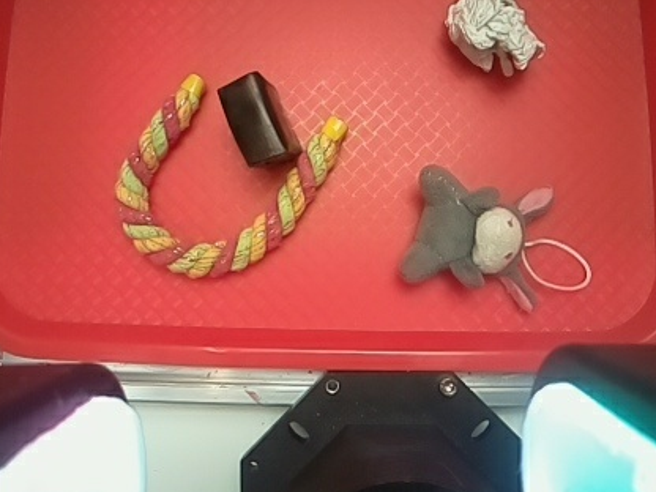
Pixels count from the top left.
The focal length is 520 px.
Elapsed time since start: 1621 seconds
**From the camera, how far is the white paper at <491, 18>? (in inches) No need to be exact.**
approx. 10 inches

**depth of the black cube at <256, 115>
(in inches) No need to be exact.**
approx. 10 inches

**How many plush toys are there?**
Just one.

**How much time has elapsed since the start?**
1621 seconds have elapsed since the start.

**What is the Euclidean distance between the grey-and-white mouse at <475, 237> and the spot at pixel <268, 160>? (in inches) No need to be exact.**
approx. 4 inches

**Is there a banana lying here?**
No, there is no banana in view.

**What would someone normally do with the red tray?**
A tray is normally used for holding or carrying things.

